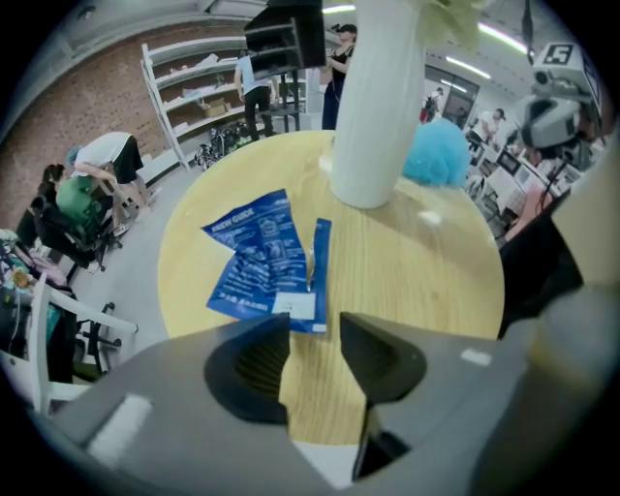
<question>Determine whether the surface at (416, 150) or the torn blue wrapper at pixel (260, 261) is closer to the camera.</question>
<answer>The torn blue wrapper at pixel (260, 261)</answer>
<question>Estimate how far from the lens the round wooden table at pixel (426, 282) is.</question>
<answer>Around 13.2cm</answer>
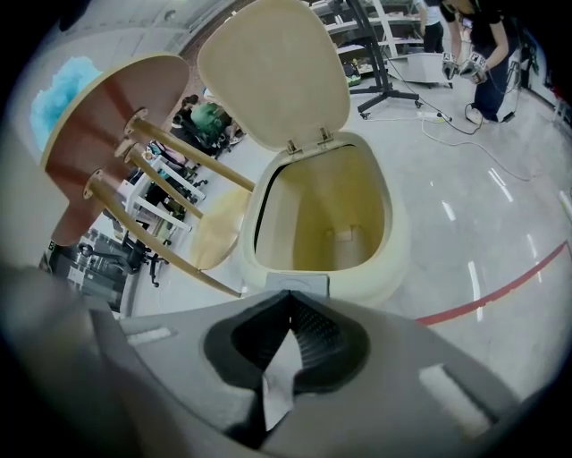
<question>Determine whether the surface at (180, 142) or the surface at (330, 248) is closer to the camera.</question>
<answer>The surface at (180, 142)</answer>
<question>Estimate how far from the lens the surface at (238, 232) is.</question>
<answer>Around 41.7cm</answer>
